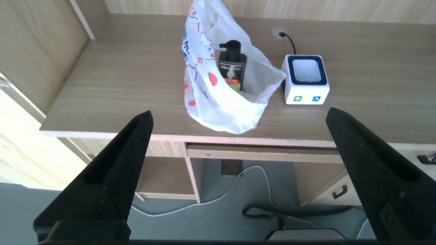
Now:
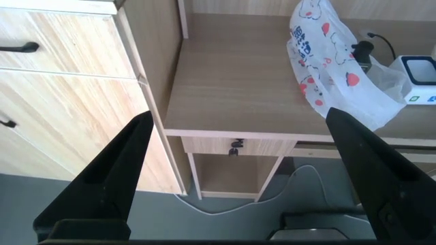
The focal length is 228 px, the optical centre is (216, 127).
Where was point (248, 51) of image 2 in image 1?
[151, 52]
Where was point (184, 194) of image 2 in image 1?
hidden
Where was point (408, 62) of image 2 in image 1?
[294, 61]
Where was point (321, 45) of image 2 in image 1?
[197, 44]
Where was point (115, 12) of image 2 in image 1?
out of view
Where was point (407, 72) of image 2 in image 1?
[290, 72]
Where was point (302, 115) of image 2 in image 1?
[182, 115]
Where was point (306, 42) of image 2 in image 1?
[186, 42]
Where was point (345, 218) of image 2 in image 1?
[288, 219]
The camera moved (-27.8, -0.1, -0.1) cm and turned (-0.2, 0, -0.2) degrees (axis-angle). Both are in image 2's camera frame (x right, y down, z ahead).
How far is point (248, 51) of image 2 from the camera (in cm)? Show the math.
In image 1: (151, 52)
Lens distortion: small
With the camera's turn undone = (151, 52) rotated by (0.2, 0, 0.2) degrees = (151, 51)
Shift in x = 151 − 248 = -97 px
Pixels from centre = 151 − 216 = -65 px
Depth = (focal length × move right − pixels from centre × move ahead) ÷ shift = (228 × (-27.8) − (-65) × (-0.1)) ÷ (-97) = (-6338.4 − 6.5) ÷ (-97) = -6344.9 ÷ (-97) = 65.4 cm
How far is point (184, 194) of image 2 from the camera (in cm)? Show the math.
In image 1: hidden, so can't triangulate
Estimated depth ≈ 108.0 cm
